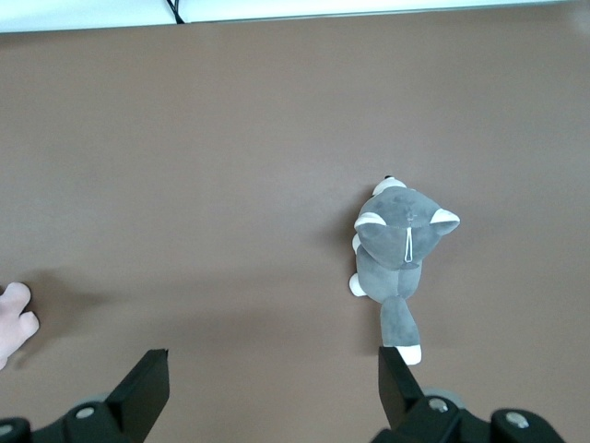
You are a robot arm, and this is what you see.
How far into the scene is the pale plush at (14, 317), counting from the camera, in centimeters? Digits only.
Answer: 57.4
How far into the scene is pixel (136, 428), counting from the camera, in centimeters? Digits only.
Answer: 12.0
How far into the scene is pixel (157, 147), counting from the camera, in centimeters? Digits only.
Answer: 61.6
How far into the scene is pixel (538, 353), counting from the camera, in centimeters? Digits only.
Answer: 62.4
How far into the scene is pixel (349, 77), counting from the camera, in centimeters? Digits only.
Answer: 62.0
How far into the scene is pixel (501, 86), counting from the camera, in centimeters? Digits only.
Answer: 62.3
